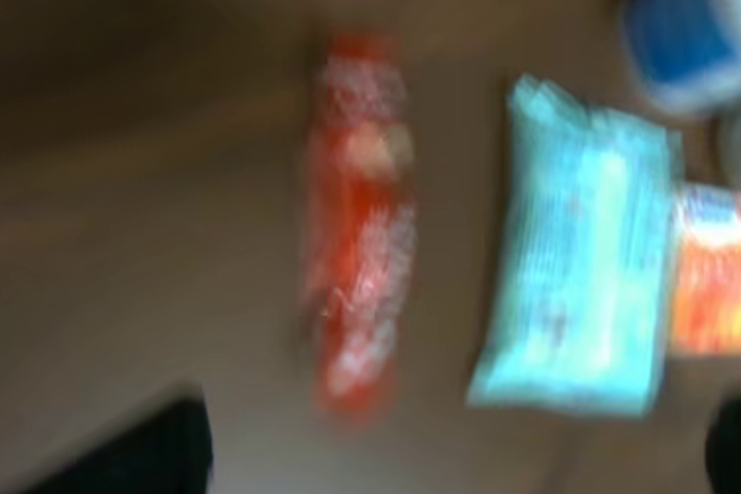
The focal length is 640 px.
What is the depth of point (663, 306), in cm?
29.9
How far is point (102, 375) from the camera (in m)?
0.22
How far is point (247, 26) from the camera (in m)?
0.27
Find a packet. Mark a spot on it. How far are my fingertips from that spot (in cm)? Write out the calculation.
Where the fingertips would meet: pixel (451, 424), depth ≈ 9.5 cm
Packet: pixel (573, 355), depth ≈ 27.9 cm
Ahead = object depth − fingertip depth = 27.9 − 9.5 = 18.4 cm
Right of the fingertips ≈ 5.2 cm
Down from the fingertips ≈ 3.5 cm
Total distance = √(ahead² + right² + down²) = √(18.4² + 5.2² + 3.5²) = 19.4 cm
